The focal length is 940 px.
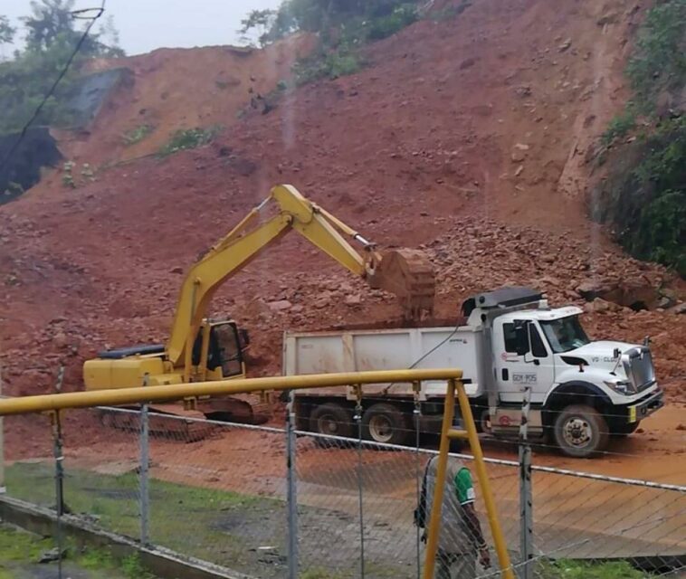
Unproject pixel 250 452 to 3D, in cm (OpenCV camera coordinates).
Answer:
(-132, 232, 1337)

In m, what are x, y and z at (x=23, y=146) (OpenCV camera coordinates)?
(-15.86, -7.11, 46.72)

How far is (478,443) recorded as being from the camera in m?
5.18

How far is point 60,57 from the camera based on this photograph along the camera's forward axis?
53.5m

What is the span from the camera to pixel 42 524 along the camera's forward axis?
26.0 feet

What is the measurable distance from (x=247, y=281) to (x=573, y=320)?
51.8 ft

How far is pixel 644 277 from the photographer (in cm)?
2430

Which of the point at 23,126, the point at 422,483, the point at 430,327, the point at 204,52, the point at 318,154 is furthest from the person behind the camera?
the point at 204,52

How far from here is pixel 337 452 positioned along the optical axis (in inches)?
461

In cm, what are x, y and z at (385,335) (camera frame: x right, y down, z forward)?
(68, 73, 1497)

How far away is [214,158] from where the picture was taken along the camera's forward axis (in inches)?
1577

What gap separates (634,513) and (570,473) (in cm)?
407

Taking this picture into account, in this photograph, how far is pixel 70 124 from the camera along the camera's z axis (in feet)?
172

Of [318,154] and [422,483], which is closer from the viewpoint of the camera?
[422,483]

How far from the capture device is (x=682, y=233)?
25734 millimetres

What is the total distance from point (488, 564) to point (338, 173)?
101 feet

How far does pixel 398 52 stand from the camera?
4397cm

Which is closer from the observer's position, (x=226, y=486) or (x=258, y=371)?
(x=226, y=486)

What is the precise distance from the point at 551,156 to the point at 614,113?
8.41 feet

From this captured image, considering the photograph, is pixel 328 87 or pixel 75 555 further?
pixel 328 87

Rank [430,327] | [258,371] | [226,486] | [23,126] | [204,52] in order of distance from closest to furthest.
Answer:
[226,486]
[430,327]
[258,371]
[23,126]
[204,52]

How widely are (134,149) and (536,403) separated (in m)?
39.0

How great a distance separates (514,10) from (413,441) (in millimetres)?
32640
